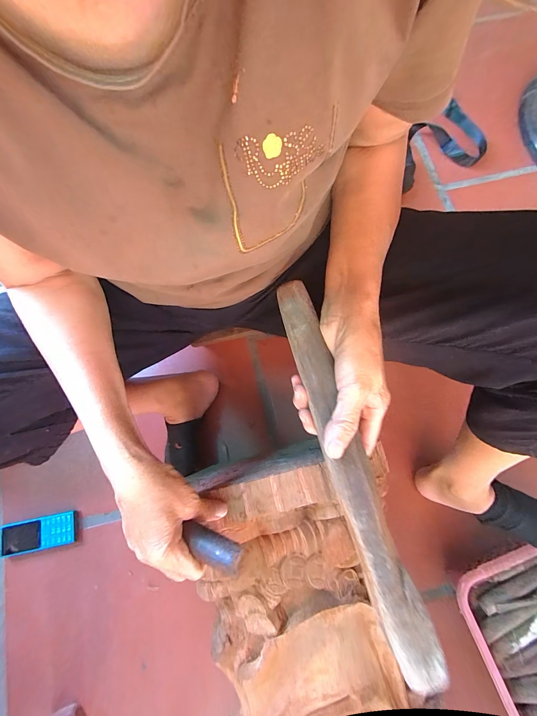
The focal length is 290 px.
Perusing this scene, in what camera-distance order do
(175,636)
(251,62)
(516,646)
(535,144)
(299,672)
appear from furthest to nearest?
(535,144) > (175,636) > (516,646) > (299,672) > (251,62)

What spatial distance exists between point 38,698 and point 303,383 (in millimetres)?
670

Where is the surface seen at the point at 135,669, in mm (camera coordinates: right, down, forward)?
(-219, 515, 486)

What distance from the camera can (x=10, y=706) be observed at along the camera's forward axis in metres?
0.465

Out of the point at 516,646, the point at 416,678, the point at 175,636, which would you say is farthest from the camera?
the point at 175,636

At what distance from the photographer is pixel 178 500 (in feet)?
0.881

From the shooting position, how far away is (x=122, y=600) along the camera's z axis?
1.677 ft

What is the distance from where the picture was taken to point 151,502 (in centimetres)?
25.4

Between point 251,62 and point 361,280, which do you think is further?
point 361,280

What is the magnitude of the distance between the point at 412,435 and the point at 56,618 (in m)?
0.696

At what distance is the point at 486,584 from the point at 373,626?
245 mm

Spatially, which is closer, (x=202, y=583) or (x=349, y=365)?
(x=349, y=365)

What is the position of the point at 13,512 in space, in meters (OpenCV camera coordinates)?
(-0.459, 0.278, 0.530)

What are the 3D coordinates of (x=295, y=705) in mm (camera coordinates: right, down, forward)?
(29, 375, 317)

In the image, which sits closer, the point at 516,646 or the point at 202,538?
the point at 202,538

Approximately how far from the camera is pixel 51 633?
1.593 ft

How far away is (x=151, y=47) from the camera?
14.0 cm

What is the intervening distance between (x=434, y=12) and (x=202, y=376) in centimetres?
48.5

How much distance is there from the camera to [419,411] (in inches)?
21.94

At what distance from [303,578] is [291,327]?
28.1 cm

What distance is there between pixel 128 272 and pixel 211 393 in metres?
0.330

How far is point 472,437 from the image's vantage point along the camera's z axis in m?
0.385

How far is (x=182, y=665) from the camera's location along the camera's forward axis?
0.489 metres
